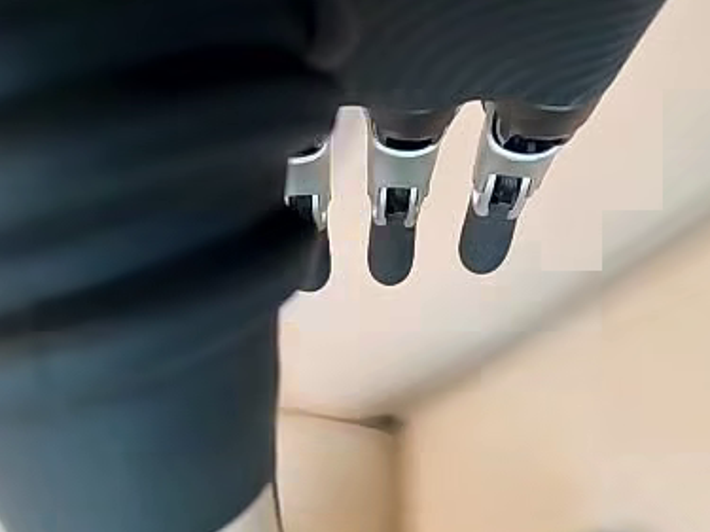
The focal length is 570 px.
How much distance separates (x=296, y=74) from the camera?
0.063 meters

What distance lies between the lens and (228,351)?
0.063 m

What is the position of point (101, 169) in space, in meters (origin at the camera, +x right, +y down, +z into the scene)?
(-0.022, -0.008, 0.051)

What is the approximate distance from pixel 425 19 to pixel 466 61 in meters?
0.011

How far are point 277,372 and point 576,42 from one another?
0.061m

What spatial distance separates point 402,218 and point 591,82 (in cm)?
9.1

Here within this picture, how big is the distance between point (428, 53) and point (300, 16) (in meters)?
0.026

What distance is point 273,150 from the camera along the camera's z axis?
6.2 cm

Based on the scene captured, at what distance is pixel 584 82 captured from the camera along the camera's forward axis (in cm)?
9.2

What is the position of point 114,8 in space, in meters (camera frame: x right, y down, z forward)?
(-0.020, -0.021, 0.049)

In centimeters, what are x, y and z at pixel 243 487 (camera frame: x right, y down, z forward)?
(-1.4, 2.9, 7.1)

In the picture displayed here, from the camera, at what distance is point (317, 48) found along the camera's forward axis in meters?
0.066

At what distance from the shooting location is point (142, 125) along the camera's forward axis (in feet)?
0.170

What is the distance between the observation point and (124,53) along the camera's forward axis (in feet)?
0.165

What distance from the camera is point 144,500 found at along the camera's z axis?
6.2cm

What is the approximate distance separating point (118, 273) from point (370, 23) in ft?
0.146

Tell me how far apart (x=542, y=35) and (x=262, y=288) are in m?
0.052

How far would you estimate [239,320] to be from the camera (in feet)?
0.203
